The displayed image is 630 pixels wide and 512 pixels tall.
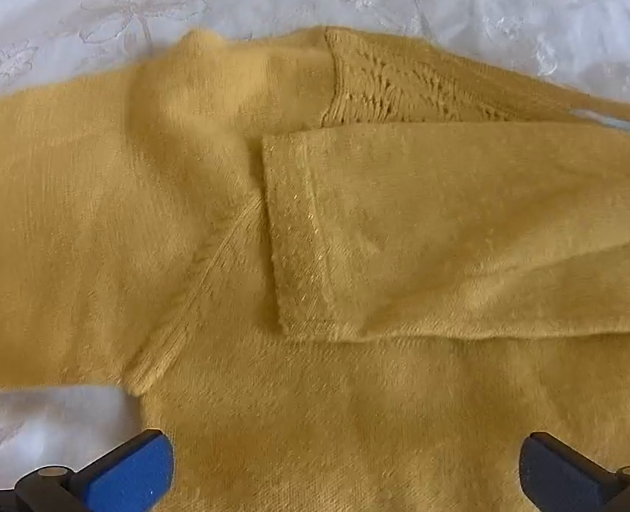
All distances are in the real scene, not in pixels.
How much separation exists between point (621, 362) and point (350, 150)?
123 mm

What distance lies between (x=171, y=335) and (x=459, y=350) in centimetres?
8.9

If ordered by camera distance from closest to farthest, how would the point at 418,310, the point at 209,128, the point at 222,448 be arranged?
the point at 222,448 < the point at 418,310 < the point at 209,128

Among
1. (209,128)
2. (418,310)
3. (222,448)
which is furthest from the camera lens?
(209,128)

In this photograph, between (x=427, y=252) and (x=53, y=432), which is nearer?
(x=53, y=432)

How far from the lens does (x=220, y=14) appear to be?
0.249 metres

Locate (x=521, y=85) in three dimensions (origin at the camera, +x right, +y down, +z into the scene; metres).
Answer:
(0.093, -0.080, 0.230)

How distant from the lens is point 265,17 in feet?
0.814

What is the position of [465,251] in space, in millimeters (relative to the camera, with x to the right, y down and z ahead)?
(51, -2, 181)

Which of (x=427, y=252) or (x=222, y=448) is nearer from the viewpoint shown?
(x=222, y=448)

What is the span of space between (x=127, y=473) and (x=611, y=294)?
16.4 centimetres

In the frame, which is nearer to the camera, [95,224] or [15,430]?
[15,430]

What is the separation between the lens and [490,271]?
178mm

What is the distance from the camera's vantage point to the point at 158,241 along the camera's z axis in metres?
0.179

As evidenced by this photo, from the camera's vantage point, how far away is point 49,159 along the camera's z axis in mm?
197

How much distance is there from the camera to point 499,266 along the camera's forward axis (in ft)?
0.587

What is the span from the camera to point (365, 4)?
0.258m

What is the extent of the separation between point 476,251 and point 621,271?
0.057 m

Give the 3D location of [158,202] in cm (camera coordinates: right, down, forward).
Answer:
(-5.5, -1.9, 18.6)

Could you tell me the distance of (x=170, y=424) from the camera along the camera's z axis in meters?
0.149

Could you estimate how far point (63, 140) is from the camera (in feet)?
0.665

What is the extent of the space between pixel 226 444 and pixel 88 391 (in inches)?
1.89

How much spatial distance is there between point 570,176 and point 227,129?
0.136m
